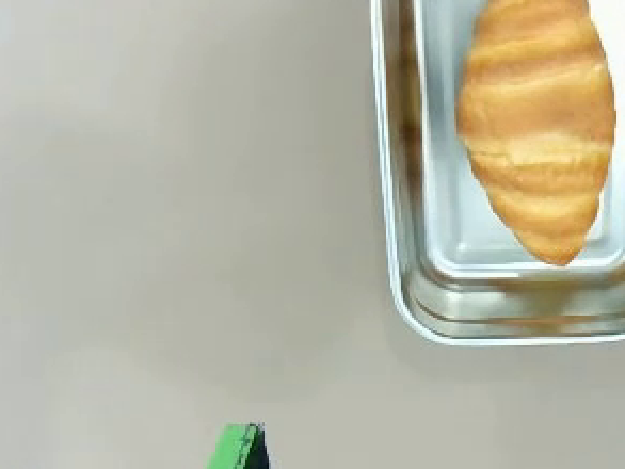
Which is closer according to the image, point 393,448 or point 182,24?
point 182,24

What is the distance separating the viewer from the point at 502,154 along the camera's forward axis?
313mm

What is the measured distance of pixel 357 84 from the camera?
14.18 inches

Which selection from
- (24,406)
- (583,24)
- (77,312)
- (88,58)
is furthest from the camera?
(24,406)

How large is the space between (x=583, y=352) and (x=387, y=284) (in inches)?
4.34

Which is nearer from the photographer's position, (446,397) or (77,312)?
(446,397)

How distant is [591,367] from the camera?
1.272ft

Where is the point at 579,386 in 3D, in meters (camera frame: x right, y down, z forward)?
(0.142, 0.083, 0.393)

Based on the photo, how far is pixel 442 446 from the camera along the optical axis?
424 mm

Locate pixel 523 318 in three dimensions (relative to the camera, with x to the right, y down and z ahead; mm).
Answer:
(97, 39, 347)

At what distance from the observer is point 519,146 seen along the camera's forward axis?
1.007 feet

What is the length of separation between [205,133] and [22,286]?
0.518ft

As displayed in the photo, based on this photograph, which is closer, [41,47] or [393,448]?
[41,47]

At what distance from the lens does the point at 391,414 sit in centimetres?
42.3

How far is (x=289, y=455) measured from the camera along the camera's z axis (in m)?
0.448

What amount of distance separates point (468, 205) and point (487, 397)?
11.1cm

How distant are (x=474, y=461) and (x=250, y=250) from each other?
0.574 ft

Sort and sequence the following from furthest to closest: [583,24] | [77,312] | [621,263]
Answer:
1. [77,312]
2. [621,263]
3. [583,24]

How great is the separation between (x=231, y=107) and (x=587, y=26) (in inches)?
6.87

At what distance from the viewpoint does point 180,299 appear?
1.390 feet

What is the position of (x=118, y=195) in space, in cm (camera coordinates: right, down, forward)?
(-10.5, -2.1, 40.8)

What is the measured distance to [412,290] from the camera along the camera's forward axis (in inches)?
13.95

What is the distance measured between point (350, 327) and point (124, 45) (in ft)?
0.614
